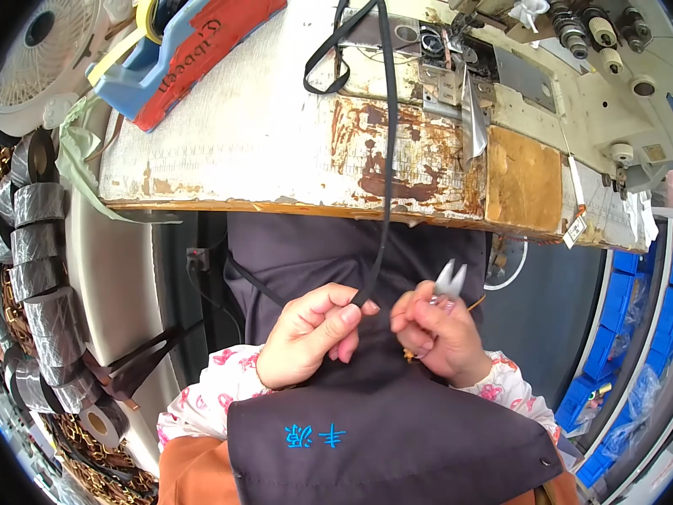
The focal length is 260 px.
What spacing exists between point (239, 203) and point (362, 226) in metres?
0.239

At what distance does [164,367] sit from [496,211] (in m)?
0.535

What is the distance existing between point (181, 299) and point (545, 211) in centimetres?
119.6

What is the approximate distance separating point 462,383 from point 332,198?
226 mm

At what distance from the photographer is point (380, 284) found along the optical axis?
360 millimetres

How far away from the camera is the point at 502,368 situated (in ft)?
0.694

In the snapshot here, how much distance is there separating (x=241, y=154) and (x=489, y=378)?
12.67 inches

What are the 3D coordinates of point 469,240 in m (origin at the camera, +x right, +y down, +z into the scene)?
(0.220, -0.019, 0.387)

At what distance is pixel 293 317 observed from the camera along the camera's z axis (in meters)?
0.198

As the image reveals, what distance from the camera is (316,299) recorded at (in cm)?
19.8

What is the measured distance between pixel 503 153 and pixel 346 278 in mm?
254

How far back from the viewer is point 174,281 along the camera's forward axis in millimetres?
937

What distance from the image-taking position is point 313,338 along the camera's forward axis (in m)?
0.187

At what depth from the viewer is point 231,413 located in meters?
0.143

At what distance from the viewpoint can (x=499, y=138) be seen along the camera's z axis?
0.205 m

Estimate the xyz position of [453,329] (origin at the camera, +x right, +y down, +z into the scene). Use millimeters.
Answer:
(96, 64, 192)

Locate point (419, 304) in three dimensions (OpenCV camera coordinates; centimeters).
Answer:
(6.6, 4.2, 19.6)

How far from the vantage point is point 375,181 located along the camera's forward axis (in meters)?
0.214
